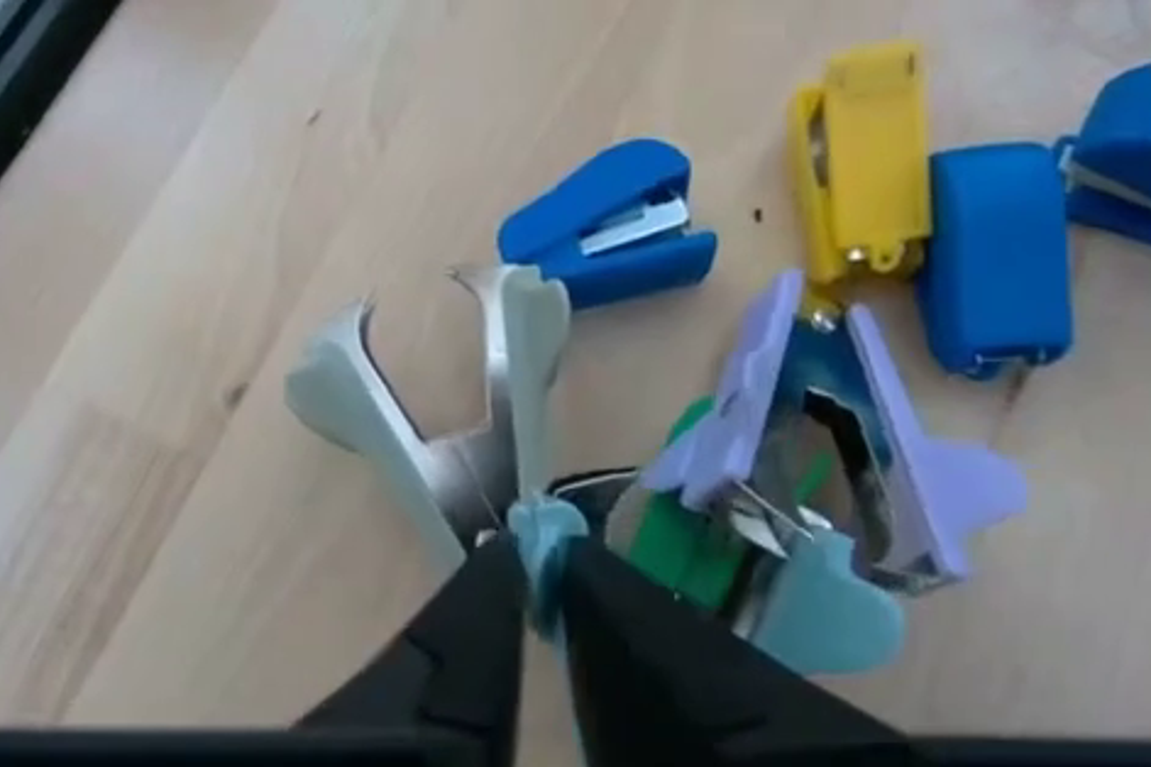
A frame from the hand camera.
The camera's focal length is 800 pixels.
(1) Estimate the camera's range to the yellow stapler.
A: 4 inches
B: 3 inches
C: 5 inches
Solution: C
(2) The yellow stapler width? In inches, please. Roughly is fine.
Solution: 1 inch
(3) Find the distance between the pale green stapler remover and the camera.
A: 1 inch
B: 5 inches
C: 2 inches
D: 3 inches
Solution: B
